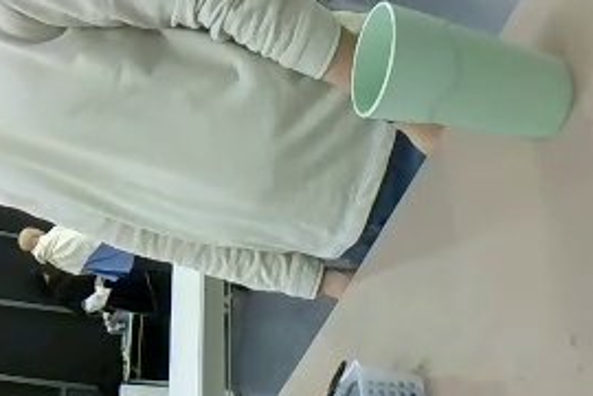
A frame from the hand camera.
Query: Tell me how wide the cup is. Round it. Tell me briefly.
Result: Side to side, the width of the cup is about 7cm.
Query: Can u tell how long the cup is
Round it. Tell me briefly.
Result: The true length of the cup, not its pixel size, is 17cm.
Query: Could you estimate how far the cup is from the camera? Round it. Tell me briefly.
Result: The camera is separated from the cup by 56cm.
